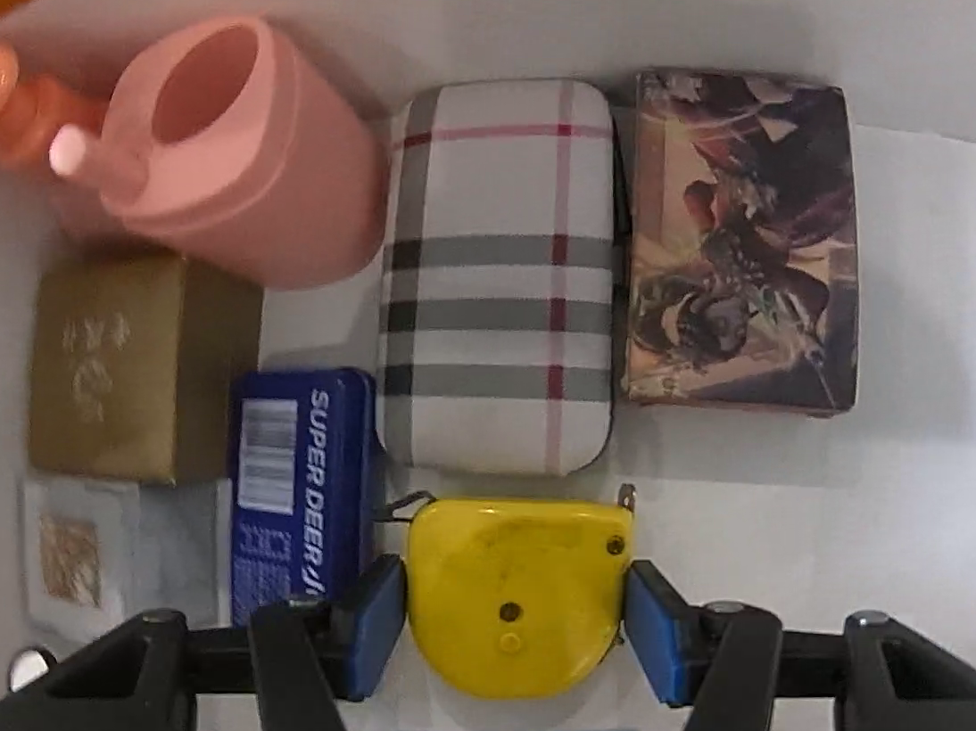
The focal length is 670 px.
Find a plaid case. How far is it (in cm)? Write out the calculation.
Pixel: (495, 299)
Edges: (384, 273), (612, 278)
Size in the image = sqrt((612 - 384)**2 + (278 - 273)**2) = 228 px
Real size ~ 5.8 cm
Depth = focal length * real size / size in the image = 670 * 5.8 / 228 = 17.0 cm
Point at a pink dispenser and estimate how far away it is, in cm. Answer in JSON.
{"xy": [227, 155], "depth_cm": 12.7}
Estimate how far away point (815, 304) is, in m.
0.15
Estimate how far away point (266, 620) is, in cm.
8.9
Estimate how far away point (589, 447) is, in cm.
16.4
